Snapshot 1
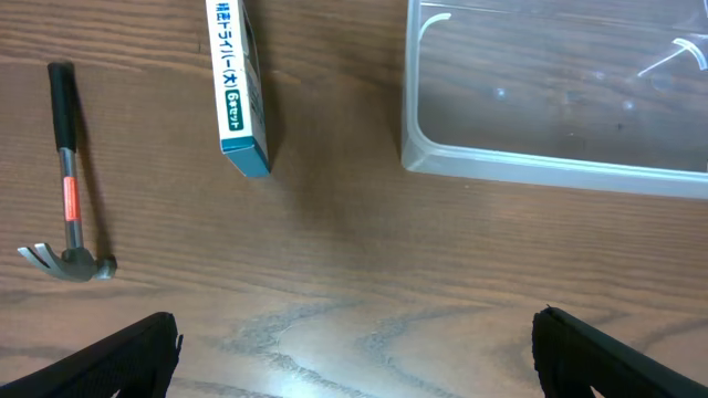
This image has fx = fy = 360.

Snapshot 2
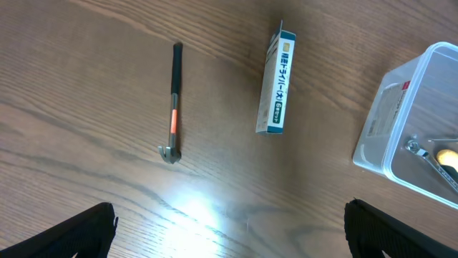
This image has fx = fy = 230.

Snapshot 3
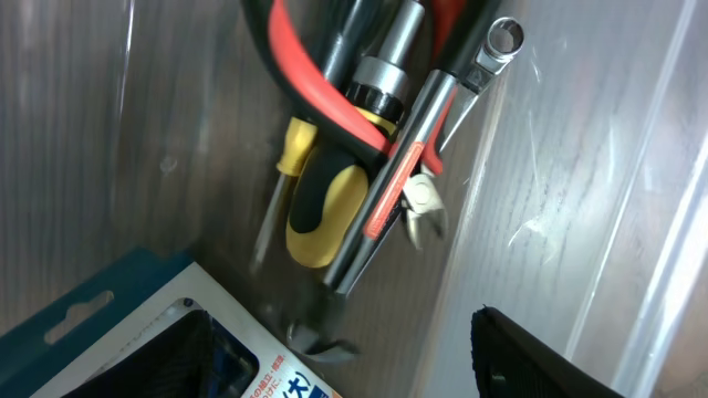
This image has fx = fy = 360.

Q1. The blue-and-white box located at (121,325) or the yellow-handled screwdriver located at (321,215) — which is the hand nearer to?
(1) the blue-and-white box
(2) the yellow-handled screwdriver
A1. 2

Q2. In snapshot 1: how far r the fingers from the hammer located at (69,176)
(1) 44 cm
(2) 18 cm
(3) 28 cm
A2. 3

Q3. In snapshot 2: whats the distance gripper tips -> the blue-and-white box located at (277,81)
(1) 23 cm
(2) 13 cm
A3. 1

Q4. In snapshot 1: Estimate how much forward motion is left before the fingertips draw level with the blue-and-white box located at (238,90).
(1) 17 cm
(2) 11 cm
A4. 1

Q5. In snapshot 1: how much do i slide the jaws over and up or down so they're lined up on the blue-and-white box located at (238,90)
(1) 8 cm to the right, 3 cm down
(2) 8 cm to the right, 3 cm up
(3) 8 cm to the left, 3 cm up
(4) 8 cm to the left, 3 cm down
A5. 3

